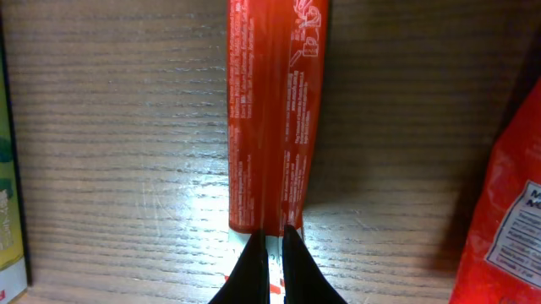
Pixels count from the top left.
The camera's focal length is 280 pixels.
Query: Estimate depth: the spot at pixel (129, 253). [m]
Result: approx. 0.119 m
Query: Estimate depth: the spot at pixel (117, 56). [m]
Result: approx. 0.099 m
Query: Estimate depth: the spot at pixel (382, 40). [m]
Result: approx. 0.089 m
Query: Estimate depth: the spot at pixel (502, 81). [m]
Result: approx. 0.089 m
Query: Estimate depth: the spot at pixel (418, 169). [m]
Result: approx. 0.098 m
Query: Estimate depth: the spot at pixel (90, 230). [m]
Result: approx. 0.118 m
